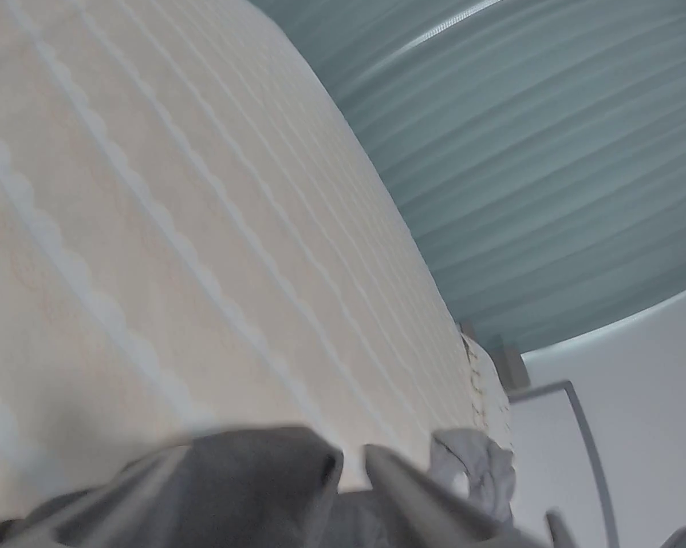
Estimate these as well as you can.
How far does the camera sit from the surface at x=141, y=357? No need to be exact.

13 cm

Is it the case that the surface at x=351, y=370 lies farther from the camera than the surface at x=268, y=64?

No

Estimate the distance from the camera to the surface at x=456, y=460. No need to be exact.

46 cm

Which is nearest the camera out of the surface at x=196, y=96 and the surface at x=438, y=147?

The surface at x=196, y=96

Range to the surface at x=370, y=275? No need to be exact.

52 cm

Distance of the surface at x=351, y=370 relative to the surface at x=196, y=96? No need to be exact.

35 cm

